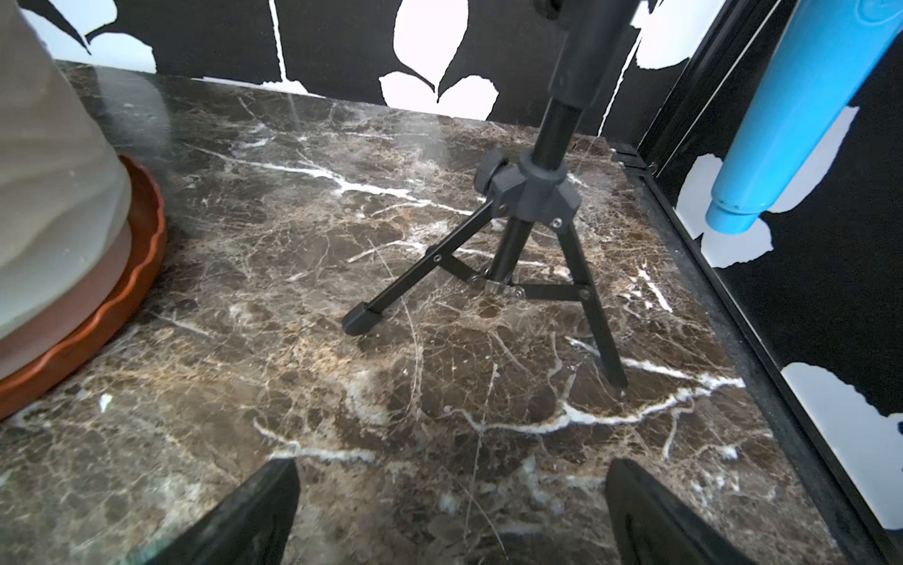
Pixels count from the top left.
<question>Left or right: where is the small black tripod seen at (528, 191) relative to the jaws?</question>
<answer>Right!</answer>
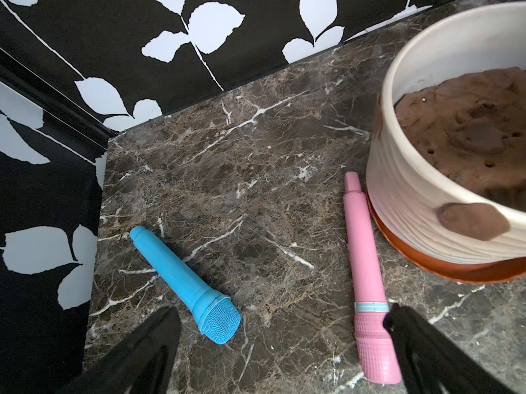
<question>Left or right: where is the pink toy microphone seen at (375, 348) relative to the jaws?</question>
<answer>Right!</answer>
